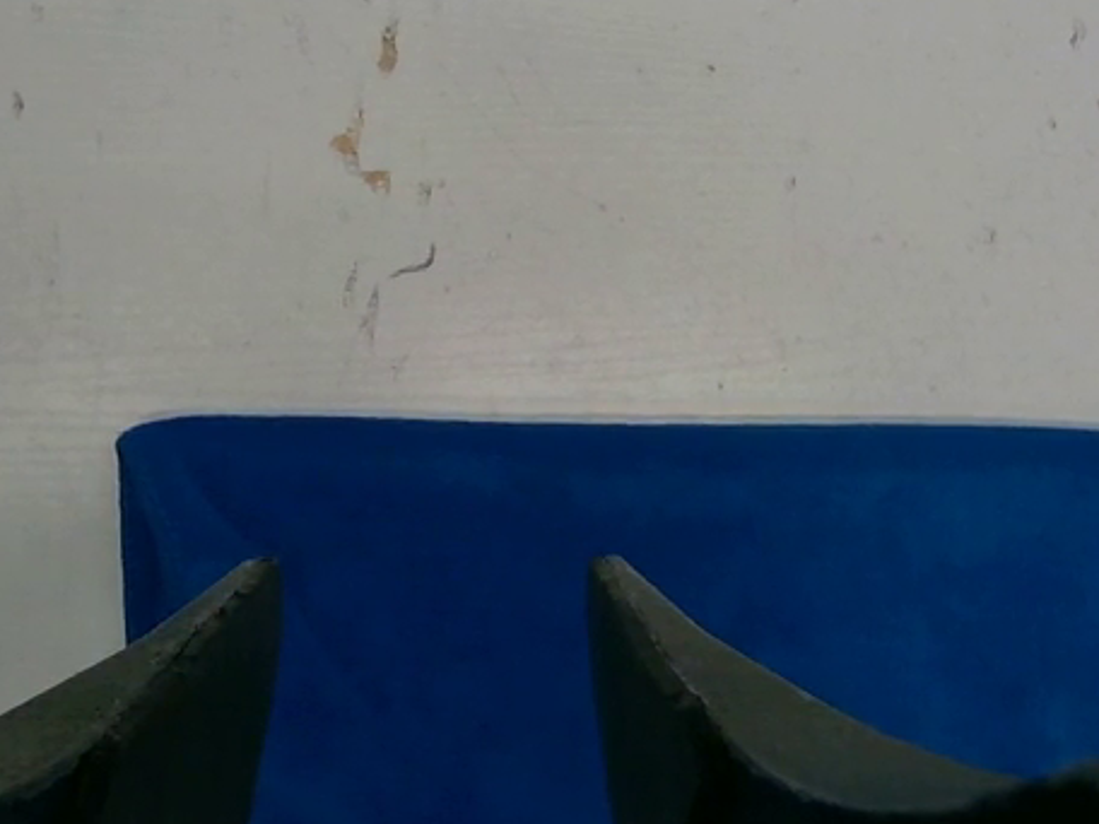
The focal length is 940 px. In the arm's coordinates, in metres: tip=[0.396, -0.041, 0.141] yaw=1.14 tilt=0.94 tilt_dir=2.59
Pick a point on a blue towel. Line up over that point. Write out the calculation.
Blue towel: pixel (1011, 598)
Where the gripper would land: (384, 537)
Offset right in the picture ≈ 0.204 m
Offset up in the picture ≈ -0.023 m
Picture right, in the arm's axes = (cos(yaw), sin(yaw)) = (cos(1.14), sin(1.14)) = (0.418, 0.909)
Picture up, in the arm's axes = (-sin(yaw), cos(yaw)) = (-0.909, 0.418)
Move = offset right · picture right + offset up · picture up = 0.204 · (0.418, 0.909) + (-0.023) · (-0.909, 0.418) = (0.106, 0.176) m
Target = tip + move = (0.396, -0.041) + (0.106, 0.176) = (0.502, 0.135) m
Length of the move = √(0.106² + 0.176²) = 0.205 m
Lined up to begin with (within 0.02 m)? 0.205 ≥ 0.02, so no
